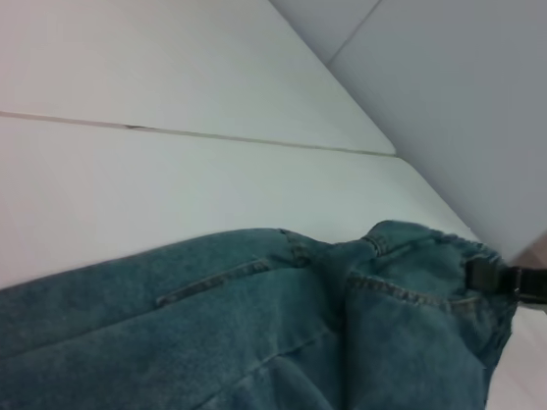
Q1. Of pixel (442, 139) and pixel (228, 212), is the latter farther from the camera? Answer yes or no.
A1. no

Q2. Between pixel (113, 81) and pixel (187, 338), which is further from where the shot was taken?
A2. pixel (113, 81)

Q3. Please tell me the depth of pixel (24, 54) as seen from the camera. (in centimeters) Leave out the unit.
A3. 41.4

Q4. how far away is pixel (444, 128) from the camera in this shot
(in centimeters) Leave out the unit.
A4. 80.9

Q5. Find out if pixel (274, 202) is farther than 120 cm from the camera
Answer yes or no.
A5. no

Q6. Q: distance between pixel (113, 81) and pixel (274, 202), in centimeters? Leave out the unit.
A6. 15.8

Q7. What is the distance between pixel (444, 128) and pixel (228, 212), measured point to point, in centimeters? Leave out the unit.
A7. 47.1

